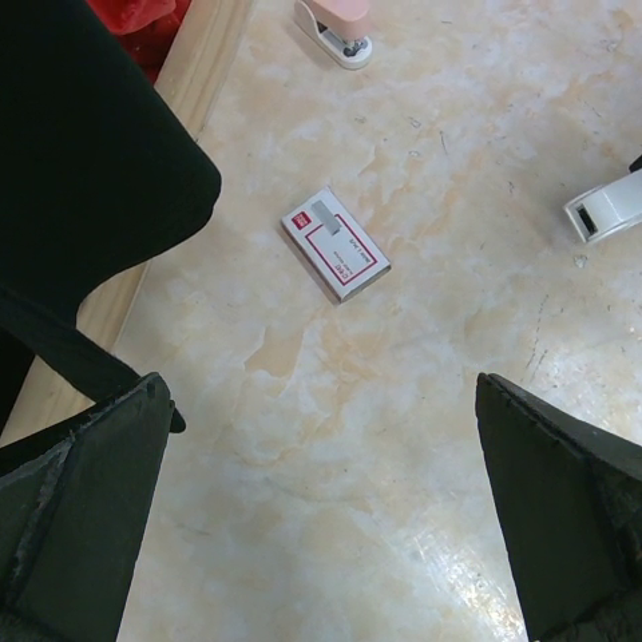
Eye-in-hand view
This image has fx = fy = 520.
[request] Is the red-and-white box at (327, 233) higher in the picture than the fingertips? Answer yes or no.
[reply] Yes
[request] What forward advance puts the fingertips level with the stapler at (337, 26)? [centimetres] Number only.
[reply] 30.1
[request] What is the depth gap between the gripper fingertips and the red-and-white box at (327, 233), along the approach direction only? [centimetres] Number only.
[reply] 17.6
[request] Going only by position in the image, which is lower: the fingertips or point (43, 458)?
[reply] Point (43, 458)
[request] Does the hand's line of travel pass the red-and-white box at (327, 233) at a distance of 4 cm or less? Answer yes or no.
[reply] No
